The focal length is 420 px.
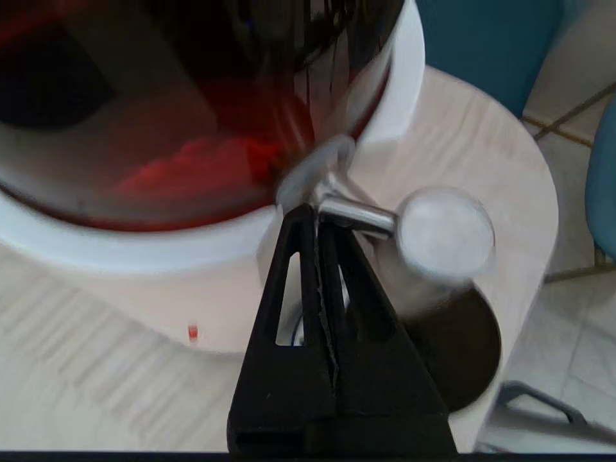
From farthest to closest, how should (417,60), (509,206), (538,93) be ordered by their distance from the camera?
(538,93)
(509,206)
(417,60)

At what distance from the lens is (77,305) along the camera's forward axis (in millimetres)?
355

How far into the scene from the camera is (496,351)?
0.204 meters

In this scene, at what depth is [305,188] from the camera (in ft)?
0.423

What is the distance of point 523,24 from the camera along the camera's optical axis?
0.970m

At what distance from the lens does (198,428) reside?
0.322m

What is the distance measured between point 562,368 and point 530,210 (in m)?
0.893

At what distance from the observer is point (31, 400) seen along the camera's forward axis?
12.66 inches

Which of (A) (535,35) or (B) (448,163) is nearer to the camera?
(B) (448,163)

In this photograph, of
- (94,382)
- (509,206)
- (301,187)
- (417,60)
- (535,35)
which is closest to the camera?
(301,187)

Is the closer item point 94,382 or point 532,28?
point 94,382

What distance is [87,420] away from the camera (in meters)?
0.318

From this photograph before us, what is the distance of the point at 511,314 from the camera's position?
371mm

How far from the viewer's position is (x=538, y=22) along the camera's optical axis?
976 millimetres

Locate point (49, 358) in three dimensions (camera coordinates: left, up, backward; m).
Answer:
(0.218, -0.108, -0.336)

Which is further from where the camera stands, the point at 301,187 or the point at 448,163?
the point at 448,163

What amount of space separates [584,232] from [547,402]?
1.942 ft

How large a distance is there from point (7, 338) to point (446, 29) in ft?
3.218

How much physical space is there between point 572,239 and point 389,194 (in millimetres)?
1062

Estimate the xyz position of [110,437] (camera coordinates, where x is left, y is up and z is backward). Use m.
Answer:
(0.155, -0.162, -0.315)

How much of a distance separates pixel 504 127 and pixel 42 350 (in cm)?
49.3

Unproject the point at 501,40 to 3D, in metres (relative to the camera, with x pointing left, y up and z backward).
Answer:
(-0.413, 0.409, -0.945)

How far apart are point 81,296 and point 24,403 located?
3.73 inches
